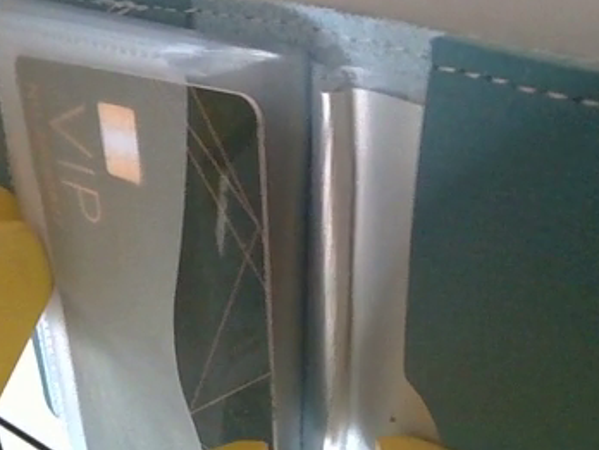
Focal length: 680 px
distance camera the spot at pixel (496, 371)
(Unit: cm) Roughly is fine. Answer: 8 cm
What is the depth value of the spot at pixel (500, 2) (cm)? Roughly is fine. Answer: 7 cm
How far away does the spot at pixel (284, 18) sit from the point where this was shot (cm)? Roughly is fine. Answer: 9 cm
